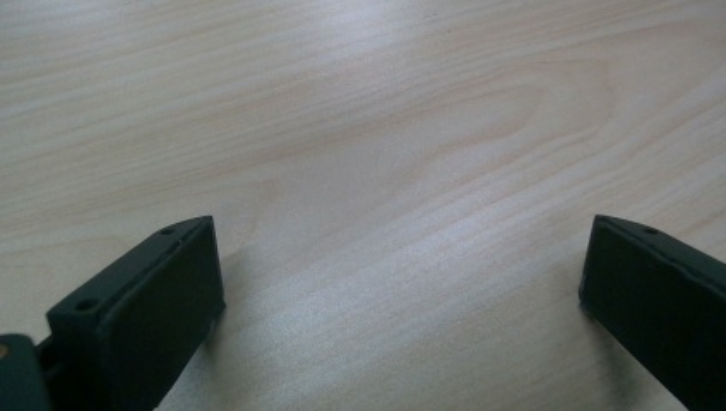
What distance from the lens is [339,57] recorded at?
142 millimetres

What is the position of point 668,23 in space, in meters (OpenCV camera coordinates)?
(0.126, -0.075, 0.152)

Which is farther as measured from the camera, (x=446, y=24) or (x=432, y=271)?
(x=446, y=24)

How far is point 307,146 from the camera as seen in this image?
124mm

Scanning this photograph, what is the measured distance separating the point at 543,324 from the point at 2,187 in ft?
0.544

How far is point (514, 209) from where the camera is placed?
0.373 feet

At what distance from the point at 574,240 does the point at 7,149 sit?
0.597 ft

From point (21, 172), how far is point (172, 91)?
53mm

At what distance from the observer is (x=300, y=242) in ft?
0.355

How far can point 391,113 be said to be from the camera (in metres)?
0.131

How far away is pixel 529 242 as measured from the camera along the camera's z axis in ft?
0.358

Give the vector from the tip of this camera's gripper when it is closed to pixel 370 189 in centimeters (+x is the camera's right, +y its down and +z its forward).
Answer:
(-0.7, -1.3, 0.3)

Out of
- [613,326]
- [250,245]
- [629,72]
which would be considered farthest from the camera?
[629,72]

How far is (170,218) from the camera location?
11.2 cm

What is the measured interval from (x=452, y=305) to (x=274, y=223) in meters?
0.056

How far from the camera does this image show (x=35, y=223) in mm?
110

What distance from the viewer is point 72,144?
0.123 meters

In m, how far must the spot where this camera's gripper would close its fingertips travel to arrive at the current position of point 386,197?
0.010

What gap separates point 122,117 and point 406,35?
0.358 ft

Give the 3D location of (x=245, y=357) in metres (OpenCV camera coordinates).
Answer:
(-0.030, 0.038, 0.094)

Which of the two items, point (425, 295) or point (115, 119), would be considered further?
point (115, 119)

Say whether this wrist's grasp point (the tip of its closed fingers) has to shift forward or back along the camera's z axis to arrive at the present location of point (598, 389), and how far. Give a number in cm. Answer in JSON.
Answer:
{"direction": "back", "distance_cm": 2.3}

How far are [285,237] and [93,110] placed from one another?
0.281ft

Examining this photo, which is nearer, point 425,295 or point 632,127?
point 425,295

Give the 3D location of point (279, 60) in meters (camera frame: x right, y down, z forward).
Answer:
(-0.032, -0.055, 0.141)

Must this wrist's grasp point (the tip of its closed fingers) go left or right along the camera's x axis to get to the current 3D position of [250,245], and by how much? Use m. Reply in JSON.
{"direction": "left", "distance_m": 0.042}

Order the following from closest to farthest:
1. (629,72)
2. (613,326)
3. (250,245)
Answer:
(613,326) → (250,245) → (629,72)
